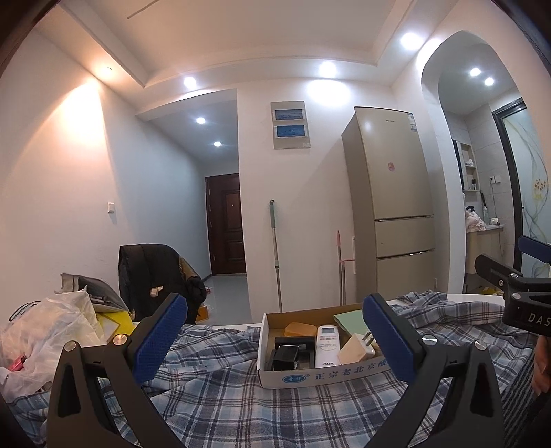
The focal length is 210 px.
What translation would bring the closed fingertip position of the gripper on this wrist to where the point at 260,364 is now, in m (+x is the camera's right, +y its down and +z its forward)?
(-0.021, 0.144, 0.118)

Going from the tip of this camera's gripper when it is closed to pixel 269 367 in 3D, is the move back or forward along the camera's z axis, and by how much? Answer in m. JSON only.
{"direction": "forward", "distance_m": 0.148}

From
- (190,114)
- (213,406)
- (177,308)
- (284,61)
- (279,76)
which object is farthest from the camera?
(190,114)

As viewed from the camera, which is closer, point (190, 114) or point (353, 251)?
point (353, 251)

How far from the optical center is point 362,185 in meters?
1.43

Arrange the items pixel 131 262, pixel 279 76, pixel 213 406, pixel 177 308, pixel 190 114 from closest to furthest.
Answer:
pixel 177 308, pixel 213 406, pixel 131 262, pixel 279 76, pixel 190 114

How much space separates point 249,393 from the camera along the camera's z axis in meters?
0.23

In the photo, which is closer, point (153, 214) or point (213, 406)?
point (213, 406)

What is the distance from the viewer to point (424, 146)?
1.47 m

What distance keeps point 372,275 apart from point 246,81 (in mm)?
2134

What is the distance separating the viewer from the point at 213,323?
202.9 centimetres

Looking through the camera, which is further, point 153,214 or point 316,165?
point 153,214

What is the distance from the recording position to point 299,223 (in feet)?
5.78

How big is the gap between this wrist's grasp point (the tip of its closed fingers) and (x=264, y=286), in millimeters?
1690

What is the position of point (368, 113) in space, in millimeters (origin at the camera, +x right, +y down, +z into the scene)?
(671, -857, 1237)

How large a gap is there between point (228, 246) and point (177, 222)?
1.49m

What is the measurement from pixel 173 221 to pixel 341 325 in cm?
306.0

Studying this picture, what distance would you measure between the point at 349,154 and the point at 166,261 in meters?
1.63

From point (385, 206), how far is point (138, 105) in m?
2.67

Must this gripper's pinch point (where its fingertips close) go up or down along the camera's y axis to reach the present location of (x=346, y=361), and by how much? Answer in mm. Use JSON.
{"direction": "down", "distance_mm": 153}

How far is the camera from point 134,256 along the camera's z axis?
1217 mm

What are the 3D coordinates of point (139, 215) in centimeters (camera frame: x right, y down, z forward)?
(-154.6, -19.2, 205.7)

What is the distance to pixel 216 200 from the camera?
440.7cm

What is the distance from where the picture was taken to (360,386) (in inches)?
8.54

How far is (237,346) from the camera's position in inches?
13.62

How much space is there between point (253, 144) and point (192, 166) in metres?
2.45

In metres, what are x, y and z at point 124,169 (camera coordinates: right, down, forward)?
(-1.590, -0.667, 1.742)
